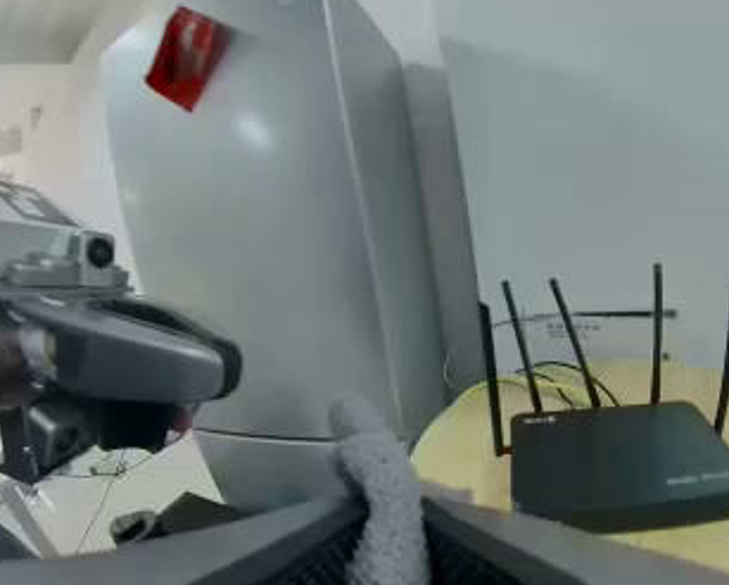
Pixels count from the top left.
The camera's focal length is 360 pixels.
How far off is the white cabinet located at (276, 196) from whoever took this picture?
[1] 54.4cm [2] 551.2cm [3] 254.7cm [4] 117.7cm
1
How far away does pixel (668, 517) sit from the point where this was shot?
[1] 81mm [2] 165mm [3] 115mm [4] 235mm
4
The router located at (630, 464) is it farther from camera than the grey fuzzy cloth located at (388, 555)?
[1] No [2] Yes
2
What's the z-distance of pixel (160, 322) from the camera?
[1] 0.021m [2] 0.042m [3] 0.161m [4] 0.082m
3
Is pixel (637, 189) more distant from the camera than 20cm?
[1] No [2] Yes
2
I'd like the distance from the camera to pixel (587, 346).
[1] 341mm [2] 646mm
2
